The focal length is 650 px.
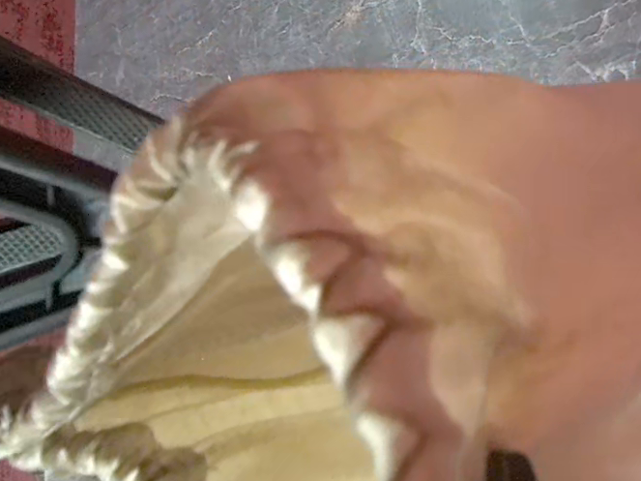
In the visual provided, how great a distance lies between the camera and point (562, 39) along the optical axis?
13.93 inches

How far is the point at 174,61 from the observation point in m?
0.62

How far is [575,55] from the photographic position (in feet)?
1.15

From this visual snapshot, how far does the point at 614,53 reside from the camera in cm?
33.2

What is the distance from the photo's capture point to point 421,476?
80 millimetres

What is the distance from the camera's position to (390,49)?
0.45m

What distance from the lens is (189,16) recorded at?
0.60 meters
